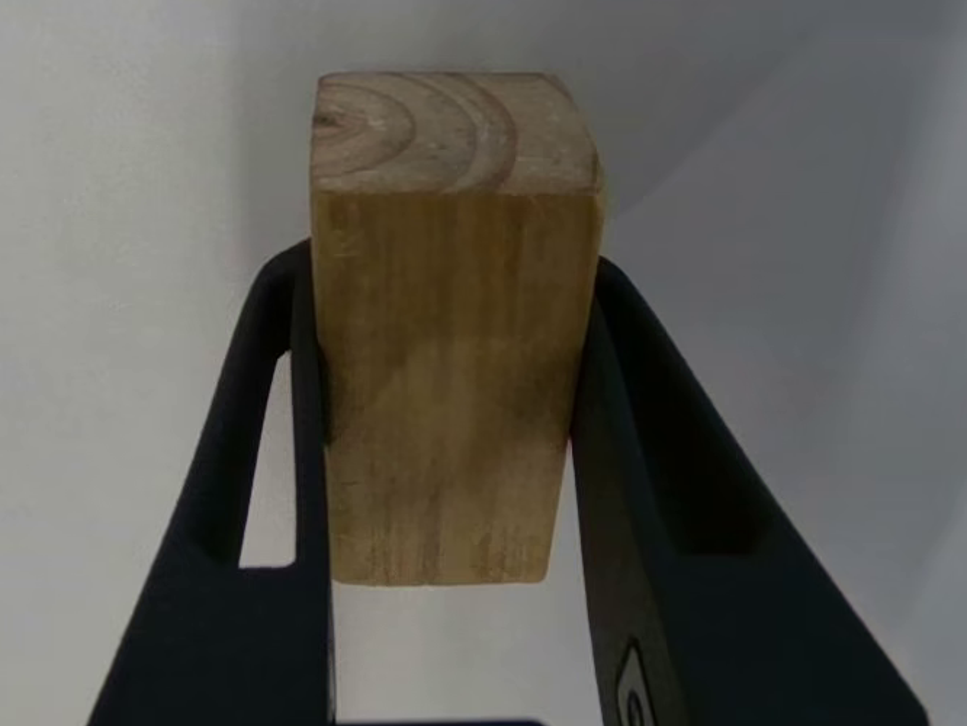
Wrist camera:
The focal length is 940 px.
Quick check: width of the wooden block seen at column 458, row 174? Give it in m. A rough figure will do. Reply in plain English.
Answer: The span of the wooden block seen at column 458, row 174 from edge to edge is 0.03 m.
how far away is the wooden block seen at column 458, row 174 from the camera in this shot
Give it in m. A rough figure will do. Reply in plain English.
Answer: Relative to the camera, the wooden block seen at column 458, row 174 sits at a depth of 0.10 m.
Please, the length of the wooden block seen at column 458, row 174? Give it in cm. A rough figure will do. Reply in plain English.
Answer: Tip to tip, the wooden block seen at column 458, row 174 measures about 7 cm.
